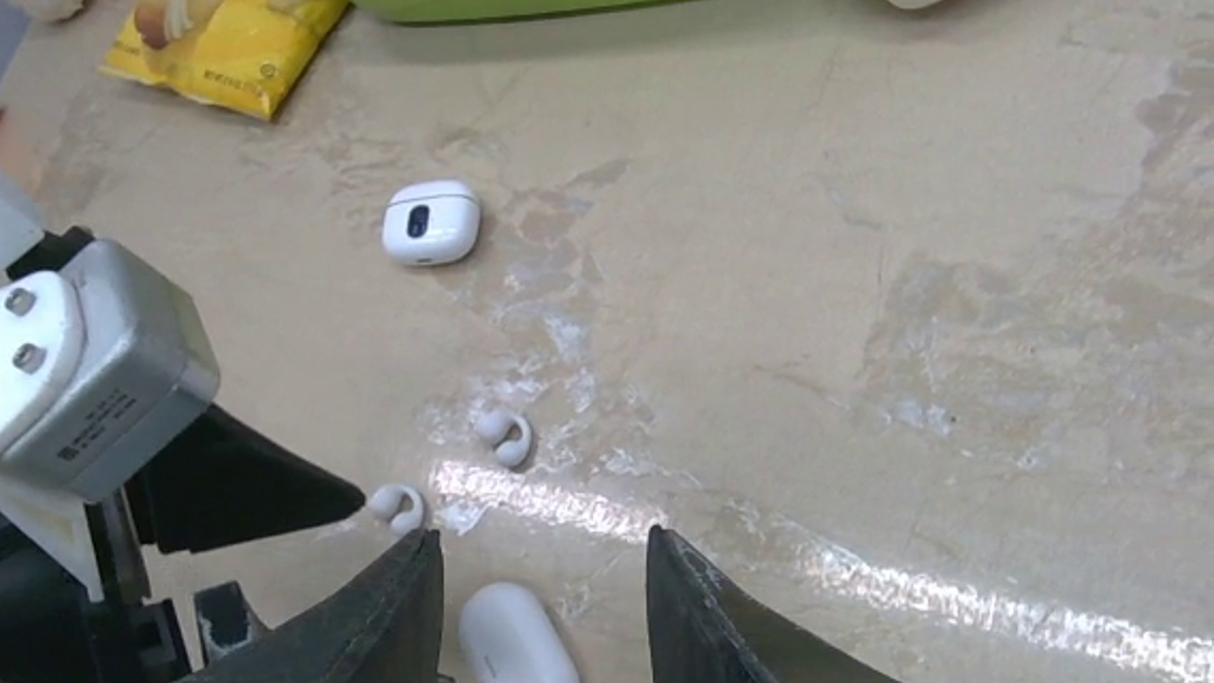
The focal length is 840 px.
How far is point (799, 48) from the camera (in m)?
0.411
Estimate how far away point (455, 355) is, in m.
0.428
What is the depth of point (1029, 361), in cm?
32.7
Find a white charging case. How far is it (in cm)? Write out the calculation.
Location: (429, 218)
Edge pixels: (430, 182), (430, 265)
Size in the image = 265 - 182 = 83 px
Real size ≈ 4.4 cm
Depth = focal length × real size / size in the image = 840 × 4.4 / 83 = 44.5 cm
